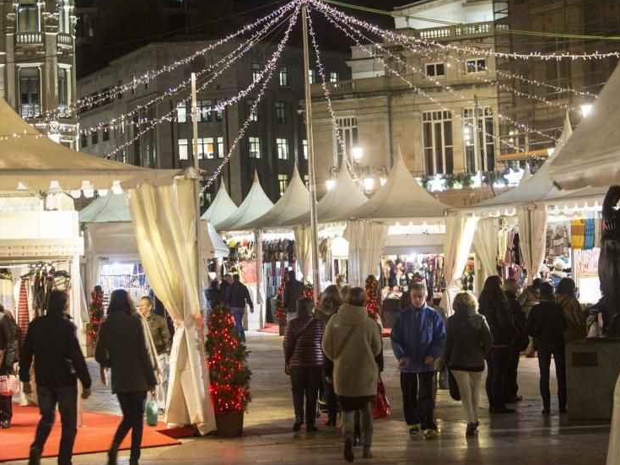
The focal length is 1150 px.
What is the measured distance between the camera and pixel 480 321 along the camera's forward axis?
40.9ft

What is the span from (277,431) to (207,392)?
3.51 feet

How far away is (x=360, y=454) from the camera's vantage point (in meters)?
11.5

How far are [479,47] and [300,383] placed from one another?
3365cm

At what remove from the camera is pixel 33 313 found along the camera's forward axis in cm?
1494

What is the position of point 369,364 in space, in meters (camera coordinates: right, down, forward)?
(0.58, 1.29, 11.18)

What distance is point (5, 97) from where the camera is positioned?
46954 millimetres

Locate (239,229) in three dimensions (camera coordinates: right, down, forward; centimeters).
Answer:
(-207, -8, 3413)

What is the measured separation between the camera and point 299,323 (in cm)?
1332

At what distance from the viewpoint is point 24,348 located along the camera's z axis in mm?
10611

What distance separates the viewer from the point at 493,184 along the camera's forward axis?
42074 millimetres

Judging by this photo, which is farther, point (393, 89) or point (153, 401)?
point (393, 89)

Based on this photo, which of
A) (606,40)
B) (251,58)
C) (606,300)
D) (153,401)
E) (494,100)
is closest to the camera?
(606,300)

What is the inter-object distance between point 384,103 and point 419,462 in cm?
3812

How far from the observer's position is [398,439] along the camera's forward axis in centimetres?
1261

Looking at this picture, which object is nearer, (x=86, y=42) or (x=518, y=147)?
(x=518, y=147)

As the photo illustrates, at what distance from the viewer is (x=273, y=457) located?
1156 cm

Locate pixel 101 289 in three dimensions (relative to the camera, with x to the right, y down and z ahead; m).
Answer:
(-4.32, 1.19, 23.96)

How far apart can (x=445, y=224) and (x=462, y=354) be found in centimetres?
1320

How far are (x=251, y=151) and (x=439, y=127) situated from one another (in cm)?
2183

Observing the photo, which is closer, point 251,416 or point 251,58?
point 251,416

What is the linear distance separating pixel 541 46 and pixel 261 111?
30.3 metres

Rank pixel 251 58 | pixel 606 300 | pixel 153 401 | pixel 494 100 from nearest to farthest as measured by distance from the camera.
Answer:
1. pixel 606 300
2. pixel 153 401
3. pixel 494 100
4. pixel 251 58
